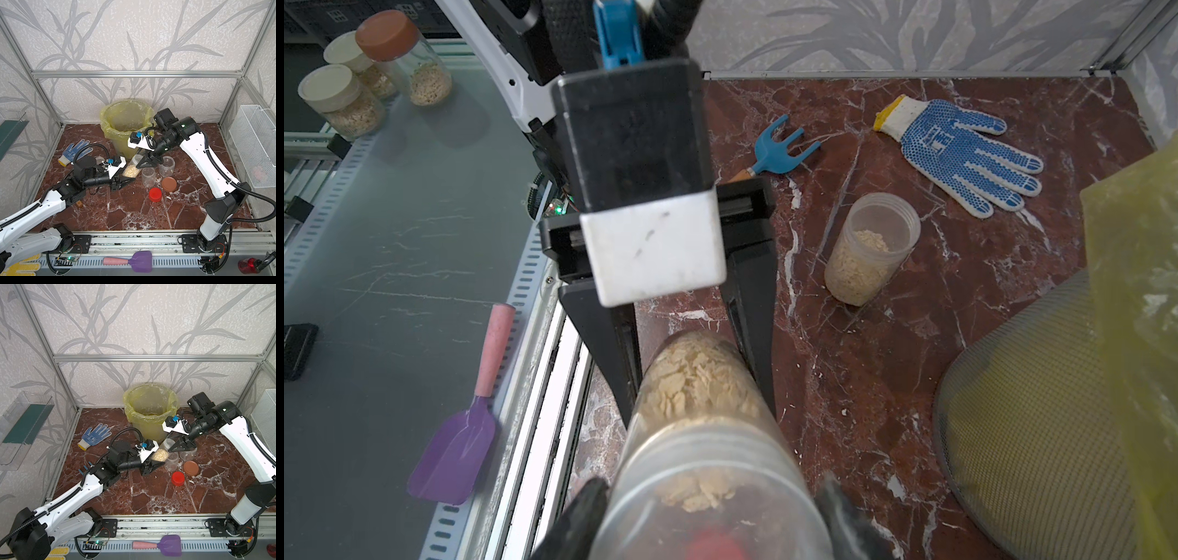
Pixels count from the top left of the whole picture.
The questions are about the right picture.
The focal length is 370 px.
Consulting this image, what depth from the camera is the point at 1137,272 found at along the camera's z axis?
167mm

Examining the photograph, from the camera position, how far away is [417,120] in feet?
1.989

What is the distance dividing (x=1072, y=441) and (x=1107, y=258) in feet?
0.338

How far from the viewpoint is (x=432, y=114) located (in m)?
0.611

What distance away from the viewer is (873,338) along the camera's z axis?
17.22 inches

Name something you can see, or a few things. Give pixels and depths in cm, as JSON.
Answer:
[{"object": "blue hand rake", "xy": [780, 148], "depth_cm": 52.8}]

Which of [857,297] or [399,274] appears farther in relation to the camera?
[399,274]

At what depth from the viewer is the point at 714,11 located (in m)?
0.616

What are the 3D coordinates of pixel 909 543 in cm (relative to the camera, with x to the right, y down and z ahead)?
(16.7, 23.2, 35.7)

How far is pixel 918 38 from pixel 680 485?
75.9cm

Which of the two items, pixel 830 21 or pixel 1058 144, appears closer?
pixel 1058 144

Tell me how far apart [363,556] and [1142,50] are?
117.8 cm

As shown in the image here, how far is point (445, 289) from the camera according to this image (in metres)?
0.476

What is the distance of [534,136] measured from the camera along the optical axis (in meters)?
0.385

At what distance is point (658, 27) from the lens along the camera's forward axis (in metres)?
0.088

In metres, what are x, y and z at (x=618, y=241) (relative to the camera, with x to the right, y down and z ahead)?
(-0.025, -0.008, 0.079)

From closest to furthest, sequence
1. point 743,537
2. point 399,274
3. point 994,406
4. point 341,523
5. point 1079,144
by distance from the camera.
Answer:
point 743,537 → point 994,406 → point 341,523 → point 399,274 → point 1079,144

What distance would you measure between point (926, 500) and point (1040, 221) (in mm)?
355
